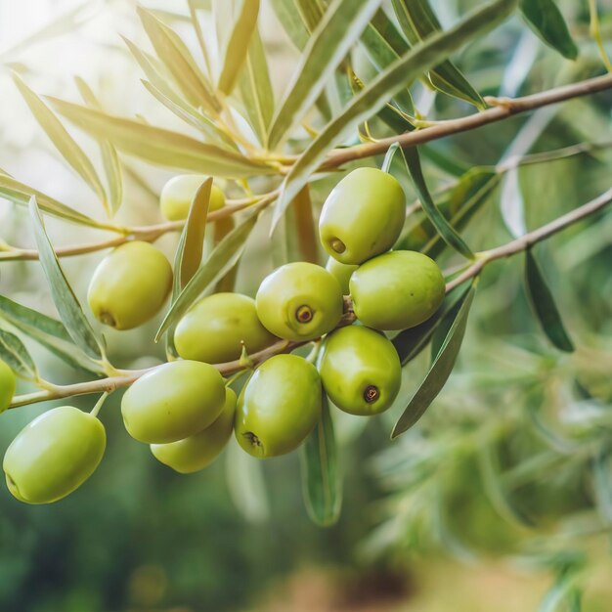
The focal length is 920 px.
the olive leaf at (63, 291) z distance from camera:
211 mm
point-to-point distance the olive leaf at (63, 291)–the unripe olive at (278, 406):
57 mm
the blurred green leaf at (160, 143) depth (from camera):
193 mm
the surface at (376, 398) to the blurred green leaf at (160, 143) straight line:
73 mm
